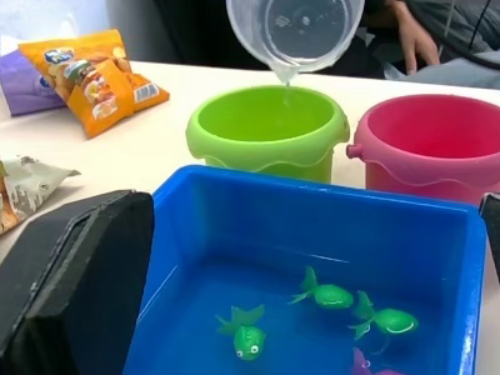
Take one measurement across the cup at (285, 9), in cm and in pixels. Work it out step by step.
Actual span ≈ 10.4 cm
Opposite edges: (226, 9), (363, 9)
Span in pixels = 363 − 226 = 137 px
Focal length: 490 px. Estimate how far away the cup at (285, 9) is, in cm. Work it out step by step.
Distance from the camera = focal length × actual span / span in pixels = 490 × 10.4 / 137 = 37.2 cm
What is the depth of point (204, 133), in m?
0.339
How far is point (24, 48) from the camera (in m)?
0.626
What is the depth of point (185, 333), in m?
0.306
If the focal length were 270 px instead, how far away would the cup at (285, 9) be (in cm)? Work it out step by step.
Distance from the camera = focal length × actual span / span in pixels = 270 × 10.4 / 137 = 20.5 cm
